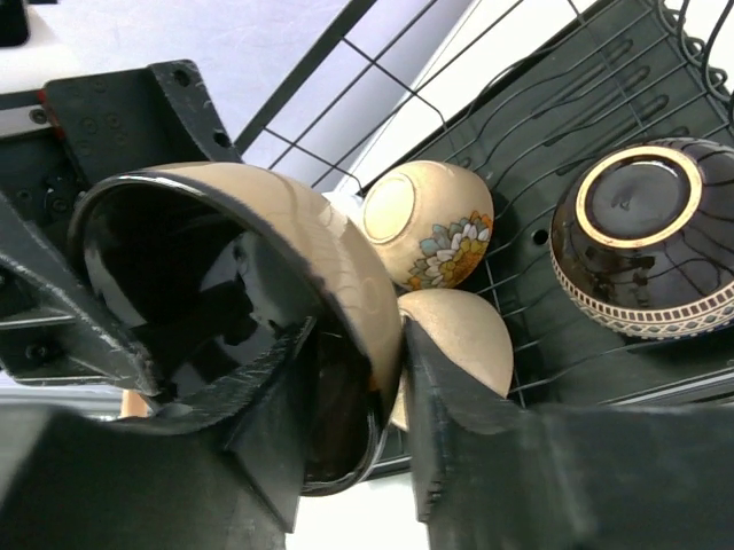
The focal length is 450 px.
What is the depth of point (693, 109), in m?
0.292
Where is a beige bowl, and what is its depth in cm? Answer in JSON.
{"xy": [467, 329], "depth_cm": 29.9}
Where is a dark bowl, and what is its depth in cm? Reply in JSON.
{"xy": [643, 226], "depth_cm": 21.0}
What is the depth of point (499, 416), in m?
0.071
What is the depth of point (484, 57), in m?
0.454
